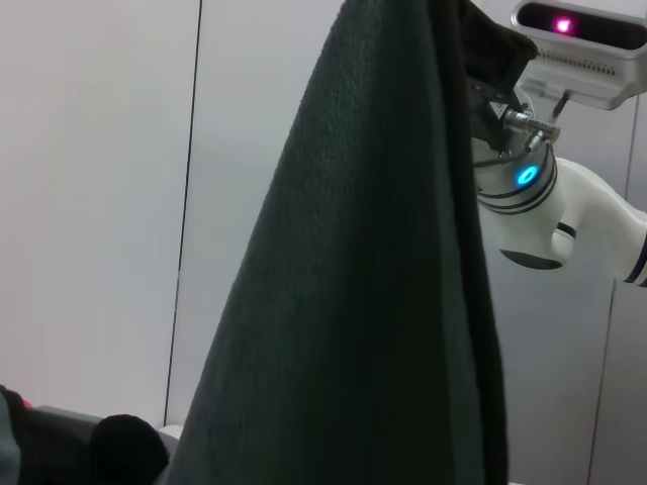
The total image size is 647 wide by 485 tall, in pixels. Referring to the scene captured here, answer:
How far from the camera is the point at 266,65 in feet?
2.914

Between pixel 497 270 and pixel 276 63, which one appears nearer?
pixel 276 63

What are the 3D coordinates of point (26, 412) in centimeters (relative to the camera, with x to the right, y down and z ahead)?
(-16.2, 9.4, 34.7)

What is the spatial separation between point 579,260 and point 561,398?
0.321 meters

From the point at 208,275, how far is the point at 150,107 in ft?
0.811

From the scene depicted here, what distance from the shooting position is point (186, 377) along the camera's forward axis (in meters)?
0.893

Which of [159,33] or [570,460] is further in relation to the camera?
[570,460]

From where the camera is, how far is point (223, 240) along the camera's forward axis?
892mm

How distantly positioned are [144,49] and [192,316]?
0.370 m

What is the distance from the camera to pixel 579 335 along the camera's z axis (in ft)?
4.661

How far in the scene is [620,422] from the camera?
142.9 cm

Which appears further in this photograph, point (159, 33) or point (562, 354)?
point (562, 354)

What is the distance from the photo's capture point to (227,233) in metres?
0.892

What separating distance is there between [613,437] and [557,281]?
0.383 metres

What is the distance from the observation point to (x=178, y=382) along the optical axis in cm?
89.0

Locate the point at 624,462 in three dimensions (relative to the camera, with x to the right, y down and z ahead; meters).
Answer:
(0.708, 0.502, 1.432)

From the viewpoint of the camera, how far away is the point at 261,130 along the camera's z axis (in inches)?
35.06

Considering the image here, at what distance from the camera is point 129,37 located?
74.7 cm

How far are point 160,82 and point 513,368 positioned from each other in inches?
40.38

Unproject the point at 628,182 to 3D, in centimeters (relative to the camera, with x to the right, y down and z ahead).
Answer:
(70.5, -14.3, 140.8)

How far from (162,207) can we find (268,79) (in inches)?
9.40
